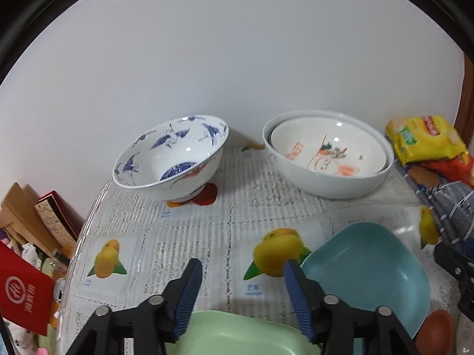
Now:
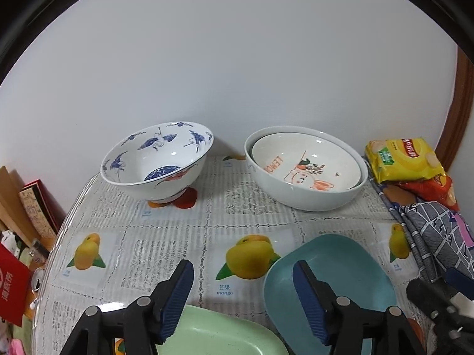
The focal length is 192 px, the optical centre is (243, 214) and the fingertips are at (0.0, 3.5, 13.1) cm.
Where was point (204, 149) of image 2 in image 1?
[220, 142]
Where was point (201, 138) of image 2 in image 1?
[216, 131]
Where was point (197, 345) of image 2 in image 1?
[224, 351]
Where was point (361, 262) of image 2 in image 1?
[393, 251]
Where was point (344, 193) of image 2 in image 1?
[371, 178]
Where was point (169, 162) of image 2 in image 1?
[185, 158]
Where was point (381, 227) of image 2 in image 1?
[410, 211]
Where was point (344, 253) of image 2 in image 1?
[376, 242]
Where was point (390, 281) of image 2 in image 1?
[421, 270]
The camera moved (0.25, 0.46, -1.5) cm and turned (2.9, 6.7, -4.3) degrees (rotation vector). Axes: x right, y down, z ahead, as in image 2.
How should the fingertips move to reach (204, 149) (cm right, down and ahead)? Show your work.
In image 1: (220, 142)
Lens distortion: small
Without the rotation = (220, 142) rotated by (-2.9, -6.7, 4.3) degrees = (203, 149)
Shift in x = 203 - 204 = -1 px, too small to triangulate
Depth by eye ≈ 26.3 cm
Right of the camera ≈ -5.6 cm
Down from the camera ≈ -9.5 cm
From the fingertips = (right, down, depth) - fingertips = (-5.6, -9.5, 26.3) - (0.0, 3.5, 13.1) = (-5.6, -13.0, 13.2) cm
Between the fingers? no
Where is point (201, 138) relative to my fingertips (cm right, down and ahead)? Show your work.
In image 1: (216, 131)
Lens distortion: small
Without the rotation = (216, 131) rotated by (-2.9, -6.7, 4.3) degrees = (199, 138)
Shift in x = 199 - 201 = -2 px, too small to triangulate
Depth by eye ≈ 29.1 cm
Right of the camera ≈ -6.8 cm
Down from the camera ≈ -12.4 cm
From the fingertips = (right, down, depth) - fingertips = (-6.8, -12.4, 29.1) - (0.0, 3.5, 13.1) = (-6.8, -15.9, 16.0) cm
Between the fingers? no
